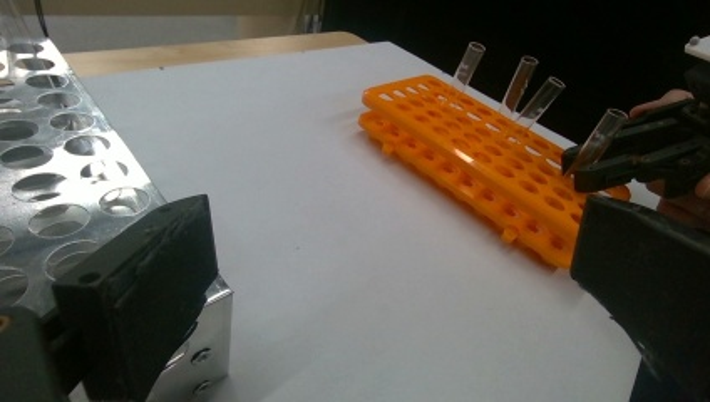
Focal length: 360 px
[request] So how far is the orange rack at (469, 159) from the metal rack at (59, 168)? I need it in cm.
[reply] The distance is about 27.2cm.
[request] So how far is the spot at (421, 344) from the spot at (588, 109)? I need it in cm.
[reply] The distance is about 101.3cm.
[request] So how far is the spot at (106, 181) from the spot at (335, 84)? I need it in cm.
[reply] The distance is about 34.5cm.
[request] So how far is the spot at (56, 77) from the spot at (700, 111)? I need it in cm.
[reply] The distance is about 45.2cm.
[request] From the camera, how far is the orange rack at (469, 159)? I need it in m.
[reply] I'd estimate 0.306m.
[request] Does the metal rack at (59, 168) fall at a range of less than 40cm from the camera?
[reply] Yes.
